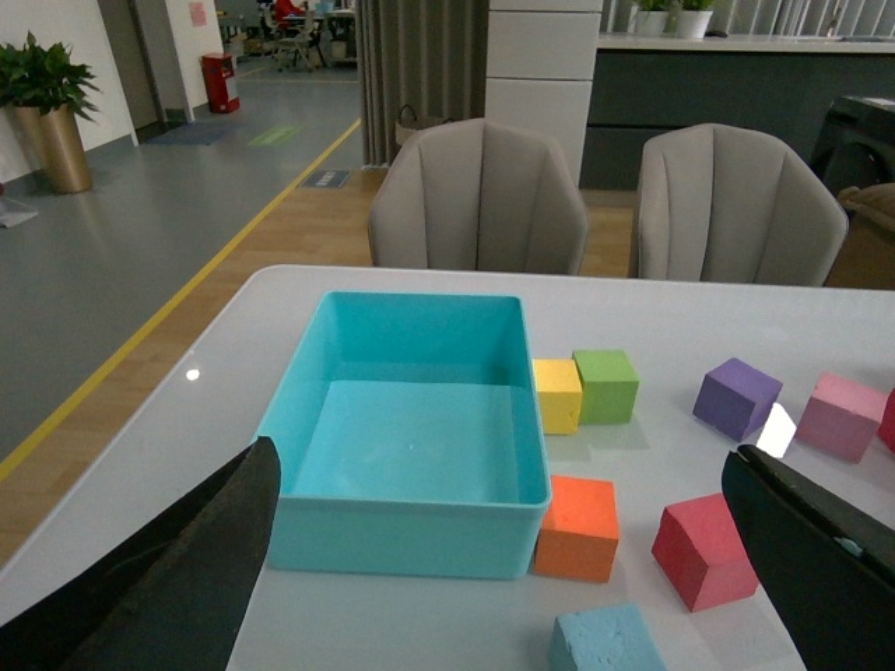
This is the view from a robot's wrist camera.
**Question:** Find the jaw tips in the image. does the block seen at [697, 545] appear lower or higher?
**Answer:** lower

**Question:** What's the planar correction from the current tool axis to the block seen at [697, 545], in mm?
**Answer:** right 178 millimetres, down 268 millimetres

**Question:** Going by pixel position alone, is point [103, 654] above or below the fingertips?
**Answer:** below

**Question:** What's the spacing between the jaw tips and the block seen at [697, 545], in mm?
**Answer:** 381 millimetres

